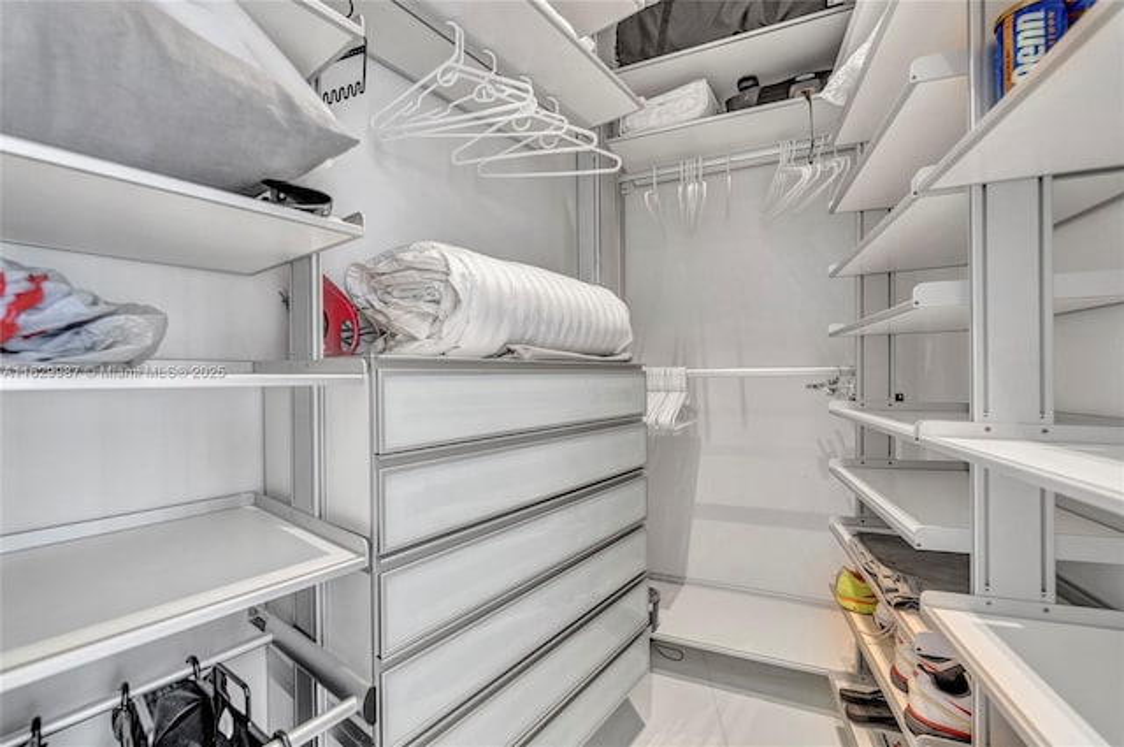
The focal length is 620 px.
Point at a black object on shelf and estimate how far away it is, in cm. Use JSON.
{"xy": [794, 87], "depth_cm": 170.9}
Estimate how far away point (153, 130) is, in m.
0.73
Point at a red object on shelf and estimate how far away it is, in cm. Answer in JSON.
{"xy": [338, 322], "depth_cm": 111.5}
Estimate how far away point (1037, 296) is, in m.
0.86
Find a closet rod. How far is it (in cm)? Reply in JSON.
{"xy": [708, 166], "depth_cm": 199.0}
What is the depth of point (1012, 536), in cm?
87.8
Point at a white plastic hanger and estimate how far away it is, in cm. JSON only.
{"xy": [448, 111], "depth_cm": 131.3}
